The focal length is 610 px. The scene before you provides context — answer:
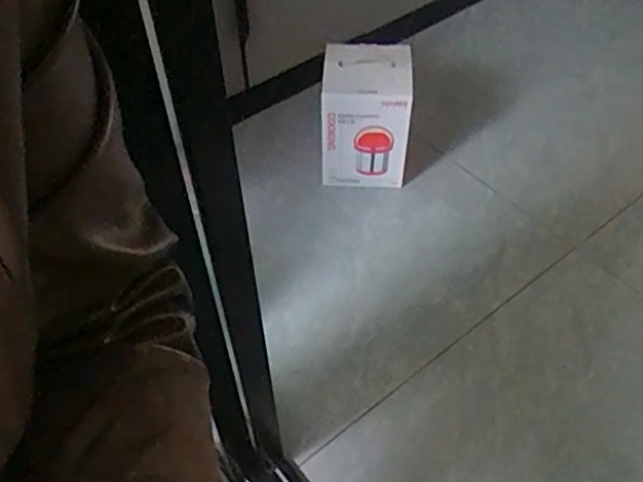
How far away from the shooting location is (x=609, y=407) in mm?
1054

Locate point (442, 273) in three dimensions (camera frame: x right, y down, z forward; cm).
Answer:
(24.3, 6.6, 123.6)

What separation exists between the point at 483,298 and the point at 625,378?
0.280 m

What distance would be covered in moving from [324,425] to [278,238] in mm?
400

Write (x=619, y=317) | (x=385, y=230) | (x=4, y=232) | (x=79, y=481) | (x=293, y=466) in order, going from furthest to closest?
(x=385, y=230) → (x=619, y=317) → (x=293, y=466) → (x=79, y=481) → (x=4, y=232)

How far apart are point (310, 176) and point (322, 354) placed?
1.451 feet

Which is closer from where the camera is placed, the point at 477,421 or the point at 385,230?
the point at 477,421

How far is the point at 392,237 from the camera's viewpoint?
1.305 meters

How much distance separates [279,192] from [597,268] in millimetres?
666

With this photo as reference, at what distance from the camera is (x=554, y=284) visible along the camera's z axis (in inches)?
47.32

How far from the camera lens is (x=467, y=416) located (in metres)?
1.034

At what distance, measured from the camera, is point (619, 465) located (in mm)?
988

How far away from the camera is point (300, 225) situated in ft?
4.227

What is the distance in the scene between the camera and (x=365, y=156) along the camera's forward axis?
1.301 meters

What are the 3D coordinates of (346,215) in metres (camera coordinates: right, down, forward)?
(0.055, -0.055, 1.333)

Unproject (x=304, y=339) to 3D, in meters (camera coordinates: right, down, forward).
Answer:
(-0.031, 0.181, 1.121)

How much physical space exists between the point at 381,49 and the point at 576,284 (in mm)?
610

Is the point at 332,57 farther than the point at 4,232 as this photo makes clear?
Yes

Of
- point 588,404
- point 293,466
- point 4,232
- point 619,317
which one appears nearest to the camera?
point 4,232

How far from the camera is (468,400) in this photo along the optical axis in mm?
1051

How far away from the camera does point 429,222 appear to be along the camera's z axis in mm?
1327

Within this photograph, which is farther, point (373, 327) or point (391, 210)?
point (391, 210)

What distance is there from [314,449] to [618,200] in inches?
33.21
